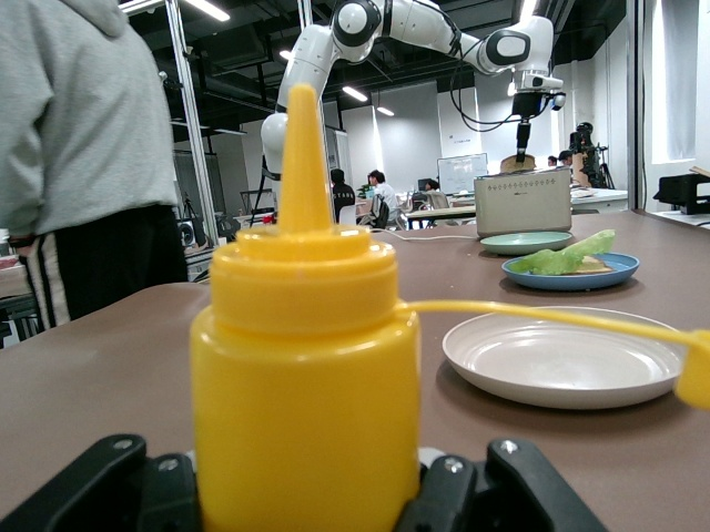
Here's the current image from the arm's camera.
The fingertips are nine centimetres off the table.
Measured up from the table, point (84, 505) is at twelve centimetres.
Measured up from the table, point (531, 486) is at eleven centimetres.
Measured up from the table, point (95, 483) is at twelve centimetres.
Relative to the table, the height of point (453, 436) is zero centimetres.
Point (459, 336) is two centimetres above the table.
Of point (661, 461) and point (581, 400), point (661, 461) is lower.
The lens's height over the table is seventeen centimetres.
